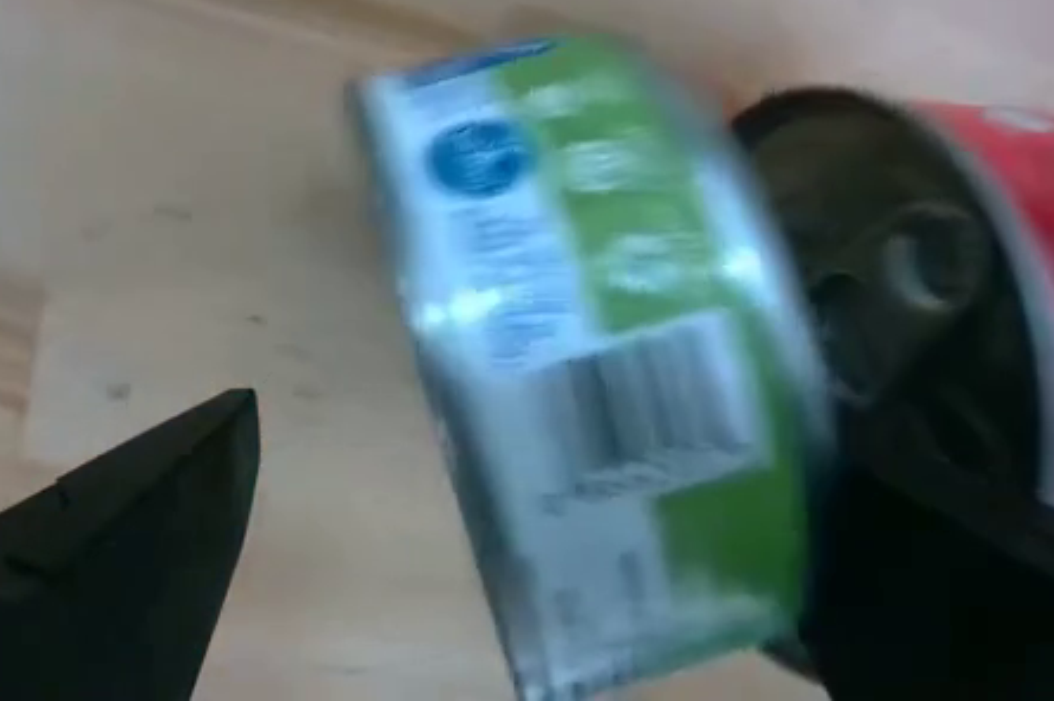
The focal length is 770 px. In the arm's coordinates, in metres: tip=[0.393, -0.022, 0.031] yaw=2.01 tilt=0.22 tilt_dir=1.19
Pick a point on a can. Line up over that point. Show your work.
Can: pixel (621, 370)
Where the gripper would land: (496, 415)
Offset right in the image: about 0.004 m
Offset up in the image: about 0.028 m
Image right, in the arm's axes = (cos(yaw), sin(yaw)) = (cos(2.01), sin(2.01)) = (-0.425, 0.905)
Image up, in the arm's axes = (-sin(yaw), cos(yaw)) = (-0.905, -0.425)
Move = offset right * image right + offset up * image up = 0.004 * (-0.425, 0.905) + 0.028 * (-0.905, -0.425) = (-0.027, -0.008) m
New position = tip + move = (0.393, -0.022) + (-0.027, -0.008) = (0.366, -0.030) m
Length of the move = sqrt((-0.027)^2 + (-0.008)^2) = 0.028 m
Lined up to begin with (within 0.02 m)? 0.028 >= 0.02, so no
